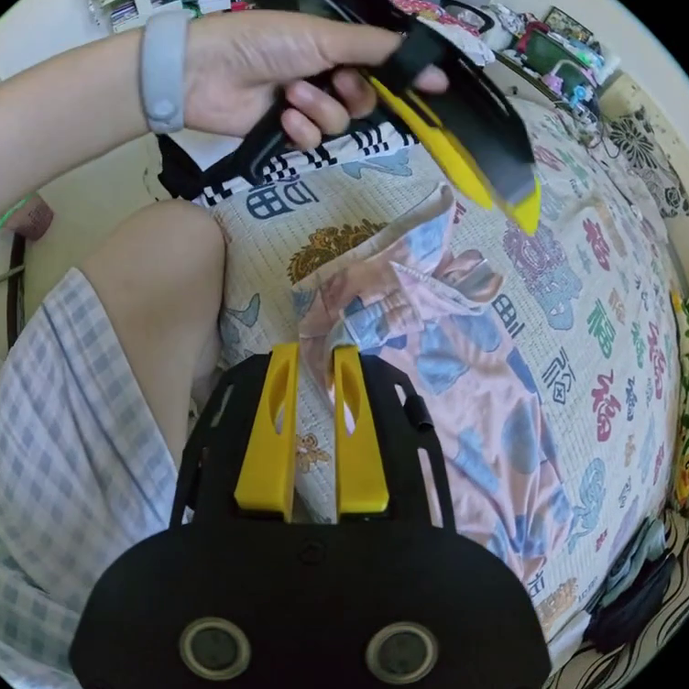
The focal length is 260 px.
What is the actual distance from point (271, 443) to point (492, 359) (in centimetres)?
28.2

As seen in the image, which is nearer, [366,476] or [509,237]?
[366,476]

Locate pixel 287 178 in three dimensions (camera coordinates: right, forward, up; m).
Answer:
(-0.076, 0.324, 0.239)

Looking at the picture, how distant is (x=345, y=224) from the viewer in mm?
323

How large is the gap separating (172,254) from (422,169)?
39.8cm

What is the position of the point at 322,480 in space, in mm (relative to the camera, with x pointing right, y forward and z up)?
(-23, 278, -158)

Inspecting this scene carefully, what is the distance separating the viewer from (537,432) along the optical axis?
264 mm

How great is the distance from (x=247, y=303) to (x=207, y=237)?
0.305 feet

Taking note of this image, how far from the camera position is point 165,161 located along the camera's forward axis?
0.255 metres

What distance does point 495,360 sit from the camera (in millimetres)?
276

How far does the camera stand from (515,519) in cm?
23.6

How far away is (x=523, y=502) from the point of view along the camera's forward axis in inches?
9.48

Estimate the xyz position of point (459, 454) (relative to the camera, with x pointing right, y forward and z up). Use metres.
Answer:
(0.121, 0.243, -0.112)

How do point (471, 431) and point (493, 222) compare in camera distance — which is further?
point (493, 222)

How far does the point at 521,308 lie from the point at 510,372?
12.6cm

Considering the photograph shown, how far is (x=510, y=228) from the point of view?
14.71 inches

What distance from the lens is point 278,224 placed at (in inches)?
11.88

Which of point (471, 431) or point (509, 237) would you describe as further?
point (509, 237)

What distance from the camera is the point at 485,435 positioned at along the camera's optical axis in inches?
10.08

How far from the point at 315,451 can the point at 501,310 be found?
310 millimetres

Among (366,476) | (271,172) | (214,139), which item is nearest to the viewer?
(366,476)

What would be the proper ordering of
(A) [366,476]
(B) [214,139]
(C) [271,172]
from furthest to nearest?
(C) [271,172], (B) [214,139], (A) [366,476]

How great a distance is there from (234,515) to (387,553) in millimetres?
38
